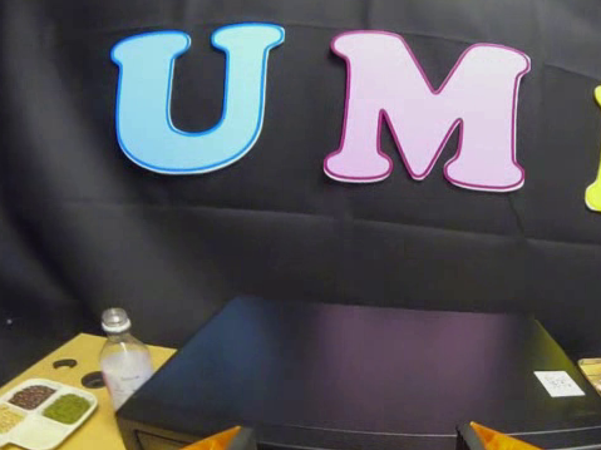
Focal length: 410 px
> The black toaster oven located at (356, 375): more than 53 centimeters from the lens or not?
No
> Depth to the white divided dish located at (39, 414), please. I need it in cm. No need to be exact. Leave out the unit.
40
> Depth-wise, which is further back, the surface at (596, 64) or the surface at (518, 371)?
surface at (596, 64)
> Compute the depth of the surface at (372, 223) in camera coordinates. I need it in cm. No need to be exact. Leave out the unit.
69
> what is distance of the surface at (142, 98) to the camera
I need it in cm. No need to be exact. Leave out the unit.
67
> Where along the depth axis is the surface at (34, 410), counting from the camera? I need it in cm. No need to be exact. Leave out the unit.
41
